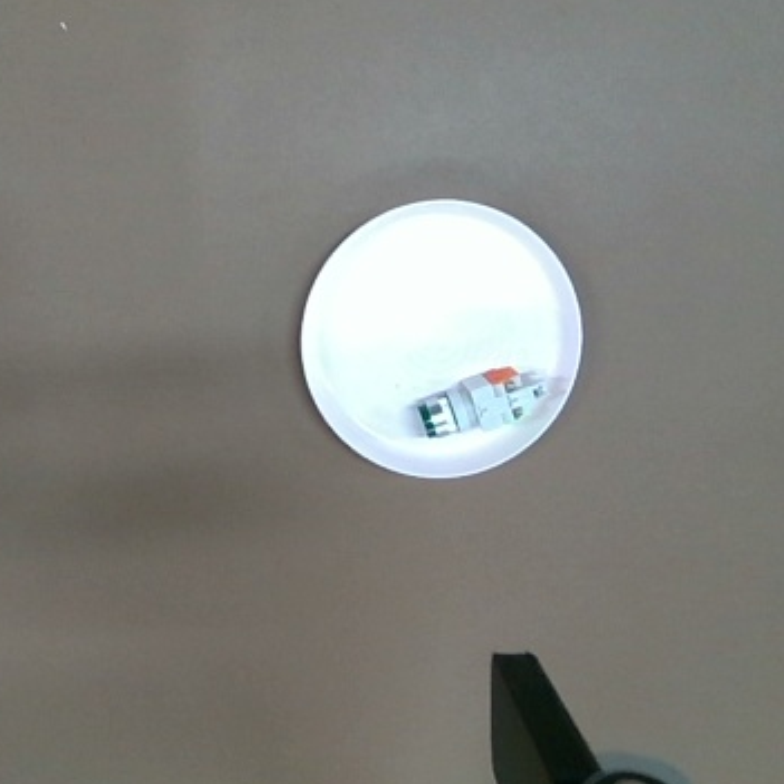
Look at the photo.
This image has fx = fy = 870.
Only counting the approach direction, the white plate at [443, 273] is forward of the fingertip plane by 0.421m.
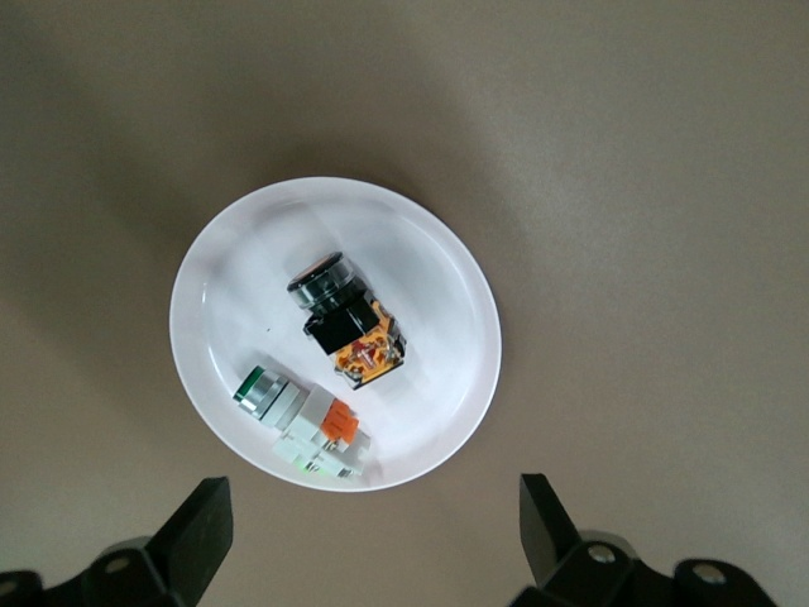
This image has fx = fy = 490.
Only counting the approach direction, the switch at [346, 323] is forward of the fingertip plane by 0.091m.
